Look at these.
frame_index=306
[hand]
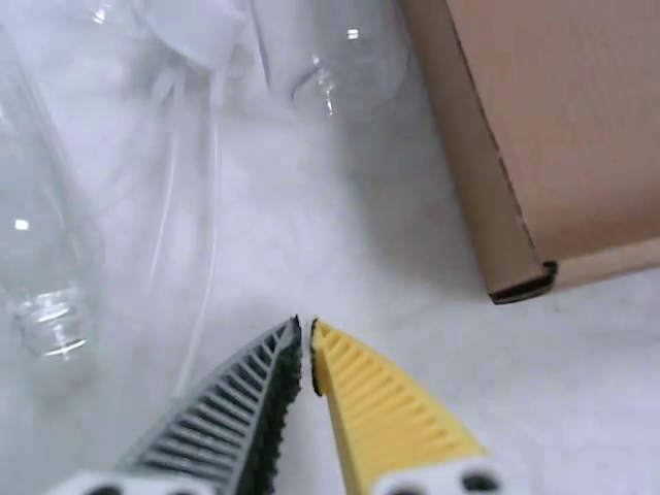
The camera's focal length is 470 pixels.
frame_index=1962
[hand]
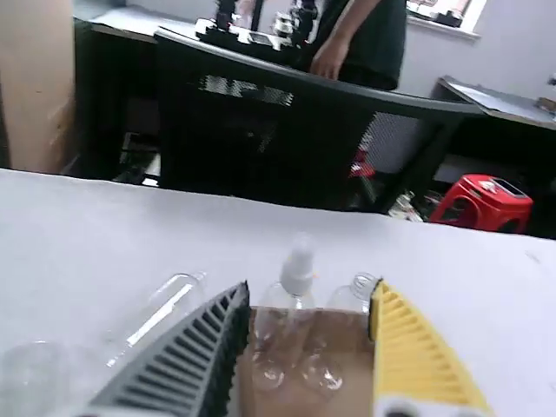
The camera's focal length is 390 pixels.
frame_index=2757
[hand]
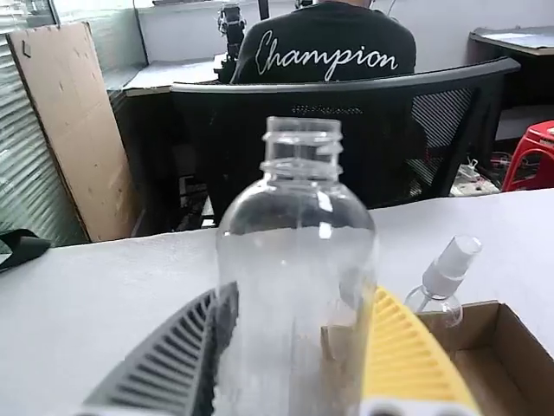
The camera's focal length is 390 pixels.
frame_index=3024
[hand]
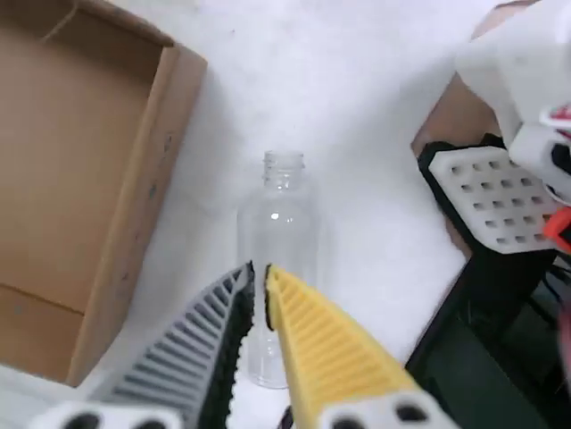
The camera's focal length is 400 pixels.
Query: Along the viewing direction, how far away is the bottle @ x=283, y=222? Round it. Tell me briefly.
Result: About 22 centimeters.
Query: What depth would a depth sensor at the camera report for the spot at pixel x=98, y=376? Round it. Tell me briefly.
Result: Around 25 centimeters.
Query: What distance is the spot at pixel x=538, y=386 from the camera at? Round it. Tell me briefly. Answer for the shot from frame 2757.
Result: It's about 28 centimeters away.
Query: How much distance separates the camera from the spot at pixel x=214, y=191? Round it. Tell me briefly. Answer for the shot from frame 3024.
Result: 22 centimeters from the camera.
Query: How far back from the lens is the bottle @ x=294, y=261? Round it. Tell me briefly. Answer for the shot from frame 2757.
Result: Somewhere near 12 centimeters.
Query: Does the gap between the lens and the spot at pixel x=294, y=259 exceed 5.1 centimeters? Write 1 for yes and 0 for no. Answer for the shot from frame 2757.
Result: 1
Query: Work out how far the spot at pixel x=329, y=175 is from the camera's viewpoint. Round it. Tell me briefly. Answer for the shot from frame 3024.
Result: I'd say 21 centimeters.
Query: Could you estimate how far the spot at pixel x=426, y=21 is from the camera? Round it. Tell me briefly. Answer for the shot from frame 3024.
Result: Somewhere near 19 centimeters.
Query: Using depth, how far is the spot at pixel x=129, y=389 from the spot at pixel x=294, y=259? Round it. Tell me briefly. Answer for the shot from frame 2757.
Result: Approximately 6 centimeters.
